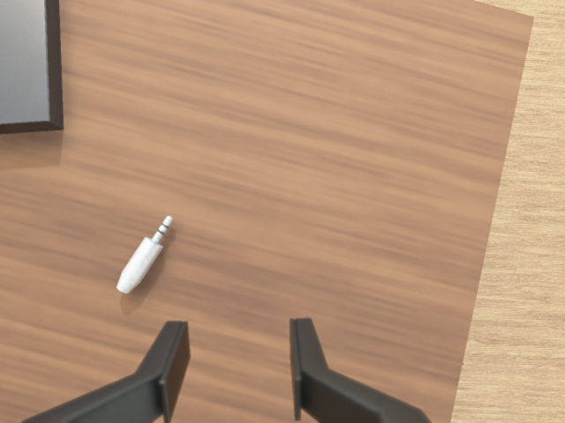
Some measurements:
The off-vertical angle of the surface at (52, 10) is 0°.
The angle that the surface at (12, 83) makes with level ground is 0°.
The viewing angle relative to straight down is 6°.
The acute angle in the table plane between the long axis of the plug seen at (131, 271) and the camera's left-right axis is 58°.
